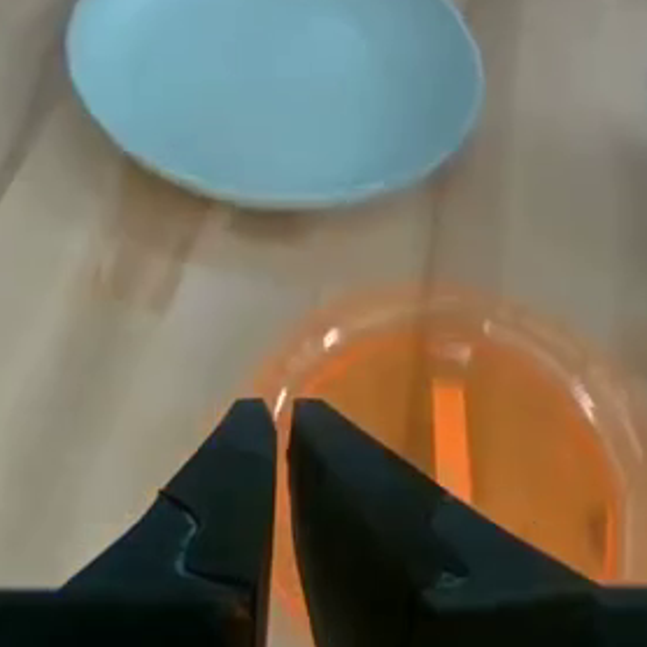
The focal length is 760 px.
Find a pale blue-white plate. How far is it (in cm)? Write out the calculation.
Pixel: (275, 61)
Edges: (66, 64), (480, 64)
Size in the image = 480 - 66 = 414 px
Real size: about 19.4 cm
Distance = focal length * real size / size in the image = 760 * 19.4 / 414 = 35.6 cm
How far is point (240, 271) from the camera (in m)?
0.311
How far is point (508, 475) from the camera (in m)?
0.270
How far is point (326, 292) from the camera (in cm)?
30.7
